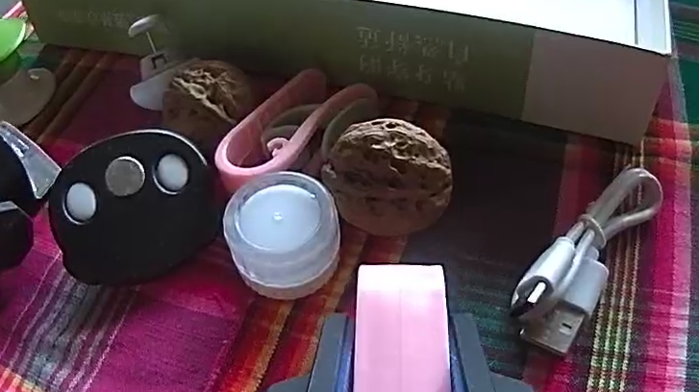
### If a wiper moved rightward across the whole photo, which would it pass later, the walnut @ (387, 174) or the black key fob @ (132, 208)?
1: the black key fob 2: the walnut
2

### If this photo is mirrored horizontally, which side of the black key fob @ (132, 208) will the walnut @ (387, 174) be on, left or right?
1: left 2: right
1

